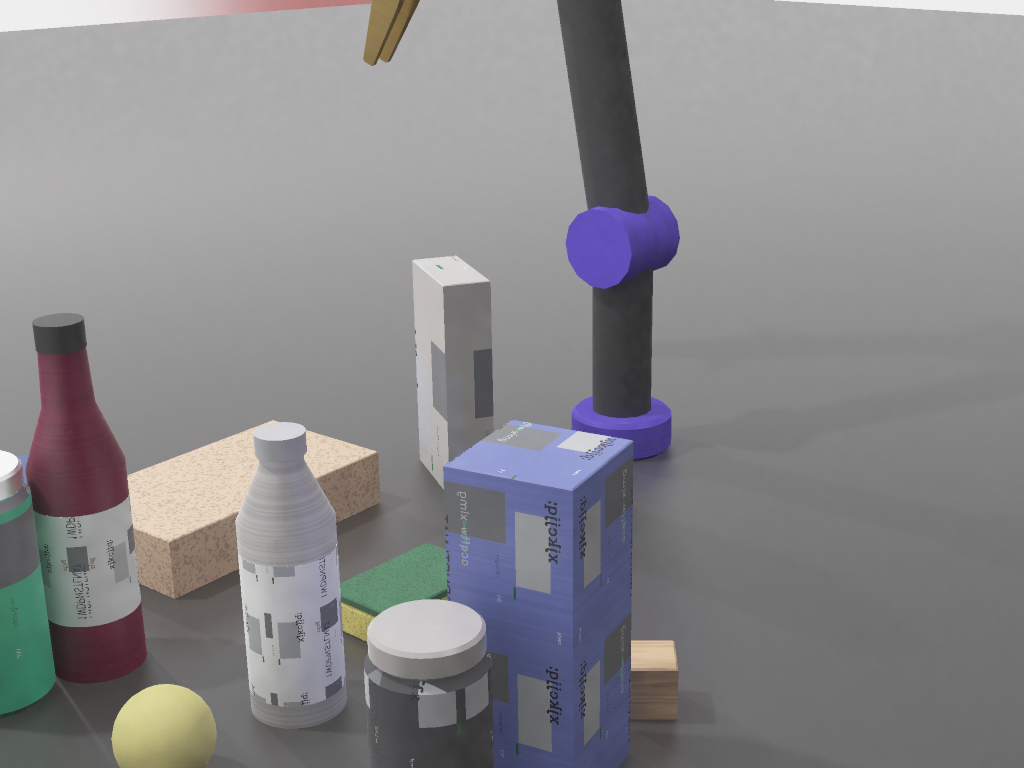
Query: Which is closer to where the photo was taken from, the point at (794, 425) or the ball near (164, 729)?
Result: the ball near (164, 729)
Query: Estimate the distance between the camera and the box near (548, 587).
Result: 734 mm
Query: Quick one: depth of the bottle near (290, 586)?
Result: 835 mm
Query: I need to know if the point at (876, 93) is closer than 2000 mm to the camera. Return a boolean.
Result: false
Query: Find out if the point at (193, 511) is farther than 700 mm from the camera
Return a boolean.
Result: true
